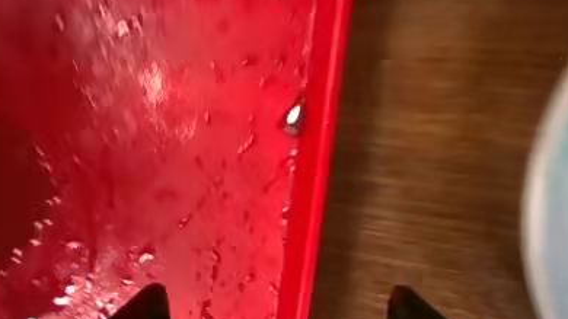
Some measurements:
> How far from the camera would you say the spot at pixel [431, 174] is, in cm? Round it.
16 cm.
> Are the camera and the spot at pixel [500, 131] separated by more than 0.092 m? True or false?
True.
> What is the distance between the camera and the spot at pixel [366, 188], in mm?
169 mm.
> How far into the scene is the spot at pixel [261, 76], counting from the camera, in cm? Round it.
17 cm.
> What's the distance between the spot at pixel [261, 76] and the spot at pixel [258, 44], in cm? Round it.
1 cm.
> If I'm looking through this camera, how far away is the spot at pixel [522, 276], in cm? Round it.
16 cm.
